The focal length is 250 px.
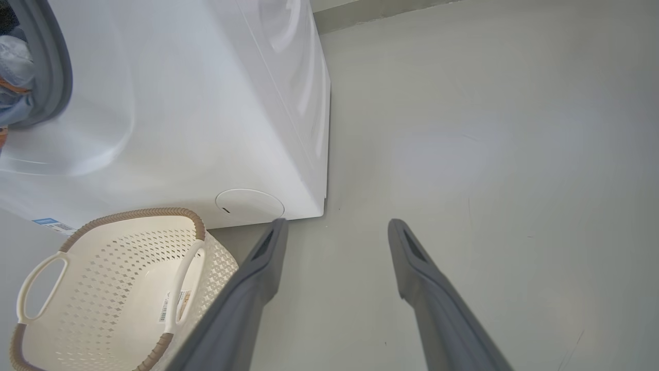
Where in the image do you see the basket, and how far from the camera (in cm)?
(113, 247), 42.7 cm

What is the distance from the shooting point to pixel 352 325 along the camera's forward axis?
33.4 centimetres

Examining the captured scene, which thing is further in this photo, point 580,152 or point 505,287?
point 580,152

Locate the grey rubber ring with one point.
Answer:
[54,67]

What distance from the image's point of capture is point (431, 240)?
0.373 m

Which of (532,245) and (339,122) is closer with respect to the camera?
(532,245)

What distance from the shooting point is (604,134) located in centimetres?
39.5

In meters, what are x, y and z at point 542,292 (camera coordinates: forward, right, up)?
(0.299, 0.260, -0.131)

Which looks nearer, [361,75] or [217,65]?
[217,65]

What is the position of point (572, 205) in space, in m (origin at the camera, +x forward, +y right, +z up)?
(0.347, 0.345, -0.029)

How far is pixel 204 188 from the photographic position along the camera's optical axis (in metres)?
0.357

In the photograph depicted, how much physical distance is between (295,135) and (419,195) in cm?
23.1

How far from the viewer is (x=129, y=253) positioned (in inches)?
17.53

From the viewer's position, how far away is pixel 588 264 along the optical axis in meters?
0.302

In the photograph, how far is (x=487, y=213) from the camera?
374 millimetres

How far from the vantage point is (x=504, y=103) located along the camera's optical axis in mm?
490

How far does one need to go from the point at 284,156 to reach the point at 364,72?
483 millimetres

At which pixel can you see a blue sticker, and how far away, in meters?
[46,221], 0.458 meters

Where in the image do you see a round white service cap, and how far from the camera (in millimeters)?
[250,204], 393 millimeters

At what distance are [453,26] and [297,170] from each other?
27.81 inches

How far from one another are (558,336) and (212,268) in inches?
16.58
